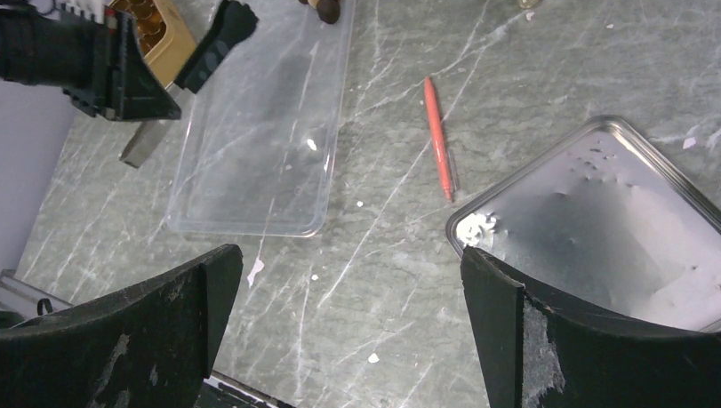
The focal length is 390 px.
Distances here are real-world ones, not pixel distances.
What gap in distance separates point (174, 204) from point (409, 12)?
404 millimetres

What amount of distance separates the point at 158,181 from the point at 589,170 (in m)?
0.556

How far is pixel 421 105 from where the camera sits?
42.5 centimetres

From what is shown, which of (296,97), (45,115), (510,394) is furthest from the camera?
(45,115)

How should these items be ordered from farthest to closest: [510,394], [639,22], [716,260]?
[639,22] > [716,260] > [510,394]

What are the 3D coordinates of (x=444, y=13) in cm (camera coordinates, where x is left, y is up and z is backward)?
(-9.6, 21.9, -44.2)

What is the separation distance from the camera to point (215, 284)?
125mm

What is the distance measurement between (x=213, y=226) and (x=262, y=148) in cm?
12.1

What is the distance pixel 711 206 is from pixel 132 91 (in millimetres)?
518

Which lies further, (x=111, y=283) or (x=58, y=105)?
(x=58, y=105)

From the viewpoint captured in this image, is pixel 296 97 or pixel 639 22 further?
pixel 296 97

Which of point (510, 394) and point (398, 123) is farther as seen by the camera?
point (398, 123)

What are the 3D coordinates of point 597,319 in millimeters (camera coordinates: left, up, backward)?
(-47, -23, -75)

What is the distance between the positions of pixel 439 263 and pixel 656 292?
0.574ft

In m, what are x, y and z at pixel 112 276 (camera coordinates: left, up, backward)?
(0.363, -0.107, -0.564)

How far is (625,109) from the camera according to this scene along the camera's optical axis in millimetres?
340

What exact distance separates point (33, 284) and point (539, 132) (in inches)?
31.19

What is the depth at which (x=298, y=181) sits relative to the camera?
467 mm

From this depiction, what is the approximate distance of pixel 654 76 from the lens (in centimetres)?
33.7

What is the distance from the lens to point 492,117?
38.9 cm

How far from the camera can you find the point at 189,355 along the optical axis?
10.7 cm

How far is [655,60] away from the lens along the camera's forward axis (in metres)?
0.340

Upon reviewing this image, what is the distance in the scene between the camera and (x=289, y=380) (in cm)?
40.8
